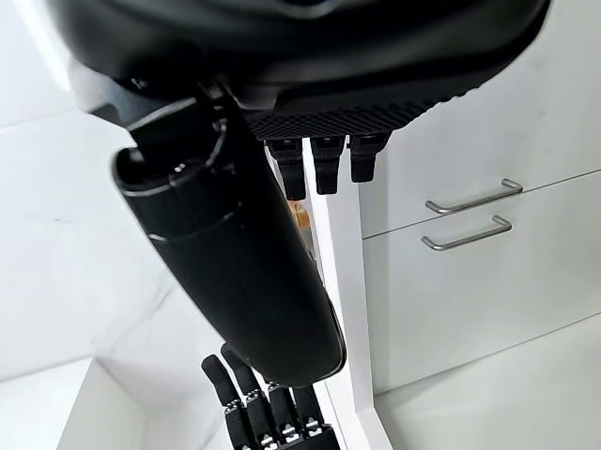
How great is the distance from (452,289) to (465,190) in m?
0.174

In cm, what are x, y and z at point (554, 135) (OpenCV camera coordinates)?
(34.6, -13.0, 38.0)

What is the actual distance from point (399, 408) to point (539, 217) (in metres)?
0.434

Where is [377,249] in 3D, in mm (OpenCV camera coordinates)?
(110, 25, 396)

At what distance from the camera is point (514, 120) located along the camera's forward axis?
0.356m

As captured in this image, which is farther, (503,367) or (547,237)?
(503,367)

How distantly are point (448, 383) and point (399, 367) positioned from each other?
0.147 m

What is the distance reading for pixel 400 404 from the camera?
22.58 inches

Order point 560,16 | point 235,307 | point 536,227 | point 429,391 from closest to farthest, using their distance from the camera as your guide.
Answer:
point 235,307
point 560,16
point 536,227
point 429,391

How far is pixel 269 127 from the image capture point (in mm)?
75

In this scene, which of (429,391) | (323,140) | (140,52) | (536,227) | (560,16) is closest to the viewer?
(140,52)

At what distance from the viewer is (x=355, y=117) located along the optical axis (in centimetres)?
6.9

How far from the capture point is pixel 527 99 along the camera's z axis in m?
0.347

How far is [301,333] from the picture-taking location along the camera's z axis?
0.255ft

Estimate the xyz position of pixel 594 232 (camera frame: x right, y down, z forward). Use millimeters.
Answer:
(519, 3, 487)

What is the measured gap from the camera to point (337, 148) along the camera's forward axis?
0.429ft

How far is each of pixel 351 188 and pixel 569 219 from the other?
1.350 feet

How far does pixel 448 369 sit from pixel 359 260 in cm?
40.0

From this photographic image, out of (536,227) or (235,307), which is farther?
(536,227)

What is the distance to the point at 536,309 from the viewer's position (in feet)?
1.809

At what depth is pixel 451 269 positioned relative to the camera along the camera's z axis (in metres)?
0.448

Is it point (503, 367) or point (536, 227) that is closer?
point (536, 227)

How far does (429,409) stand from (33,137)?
1.055 metres
